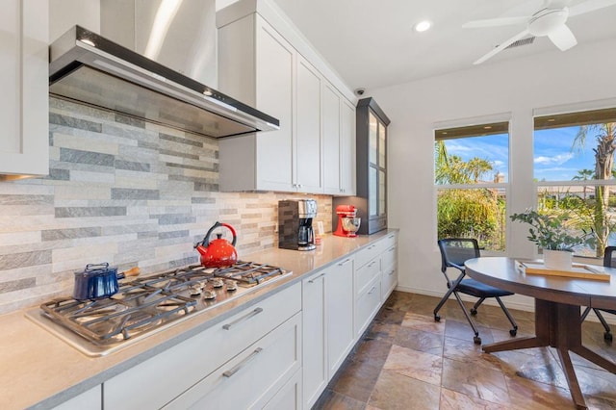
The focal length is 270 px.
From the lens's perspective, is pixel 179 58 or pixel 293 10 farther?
pixel 293 10

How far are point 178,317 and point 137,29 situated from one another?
1.18 m

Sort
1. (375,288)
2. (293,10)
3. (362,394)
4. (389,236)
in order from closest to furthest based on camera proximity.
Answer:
(362,394)
(293,10)
(375,288)
(389,236)

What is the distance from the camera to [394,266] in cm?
358

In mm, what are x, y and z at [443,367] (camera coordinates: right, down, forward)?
(1026, 1231, 2061)

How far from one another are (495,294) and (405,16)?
8.46ft

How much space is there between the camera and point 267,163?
1.72m

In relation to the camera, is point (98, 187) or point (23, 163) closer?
point (23, 163)

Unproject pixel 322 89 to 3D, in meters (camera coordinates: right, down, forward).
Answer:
(0.13, -1.03, 2.42)

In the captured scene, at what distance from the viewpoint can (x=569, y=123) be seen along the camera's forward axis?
9.91 feet

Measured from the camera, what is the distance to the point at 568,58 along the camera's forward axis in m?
2.93

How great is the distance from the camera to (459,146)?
354cm

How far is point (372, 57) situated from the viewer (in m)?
3.04

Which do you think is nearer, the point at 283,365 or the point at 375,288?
the point at 283,365

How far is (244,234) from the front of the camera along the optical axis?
6.50 feet

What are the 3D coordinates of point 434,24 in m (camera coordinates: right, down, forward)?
(1.16, -1.65, 2.49)

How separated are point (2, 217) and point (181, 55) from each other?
3.11 ft

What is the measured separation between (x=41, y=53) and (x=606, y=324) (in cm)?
424

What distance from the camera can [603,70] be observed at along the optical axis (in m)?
2.81

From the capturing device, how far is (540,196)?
3.11 m

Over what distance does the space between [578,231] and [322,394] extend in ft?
10.1

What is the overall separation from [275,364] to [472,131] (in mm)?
3558

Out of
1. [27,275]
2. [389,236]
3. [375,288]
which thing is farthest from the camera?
[389,236]
